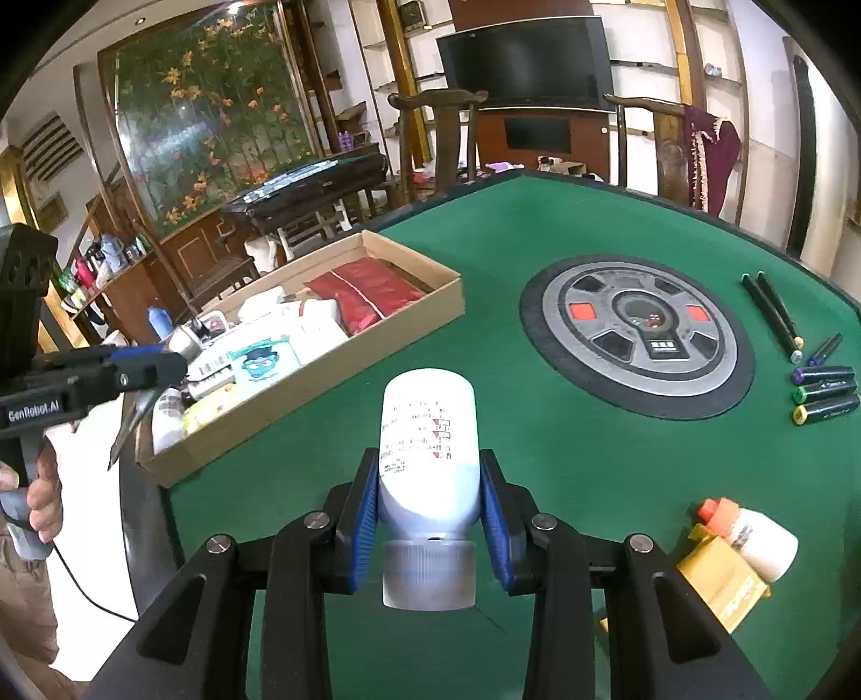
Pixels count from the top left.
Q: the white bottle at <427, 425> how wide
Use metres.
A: 0.031 m
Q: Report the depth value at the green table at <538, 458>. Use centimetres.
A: 17.7 cm
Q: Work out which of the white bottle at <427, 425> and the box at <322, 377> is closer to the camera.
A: the white bottle
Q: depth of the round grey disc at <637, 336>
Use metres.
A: 0.226 m
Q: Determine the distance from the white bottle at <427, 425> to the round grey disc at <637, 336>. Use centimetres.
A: 21.5 cm
